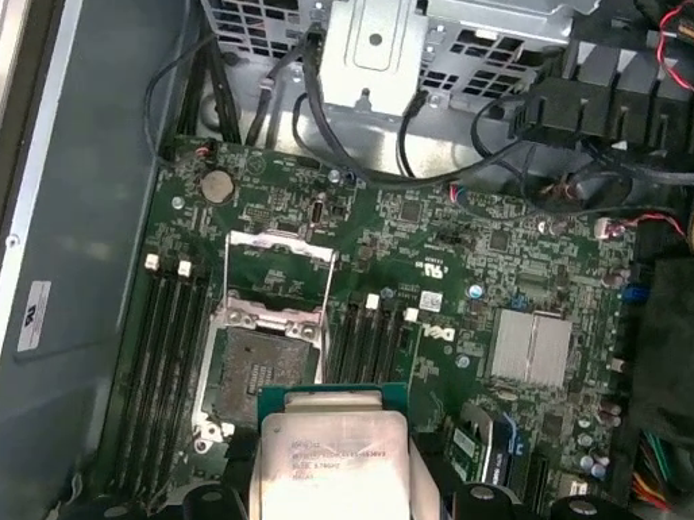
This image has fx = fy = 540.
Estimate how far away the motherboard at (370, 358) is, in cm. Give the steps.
Actual size ≈ 30.6 cm
Endpoints: (127, 313), (614, 403)
Apparent size = √((614 - 127)² + (403 - 313)²) = 495 px
Depth = focal length · actual size / apparent size = 540 · 30.6 / 495 = 33.4 cm
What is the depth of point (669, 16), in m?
0.249
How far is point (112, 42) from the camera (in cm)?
24.3
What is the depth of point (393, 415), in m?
0.155
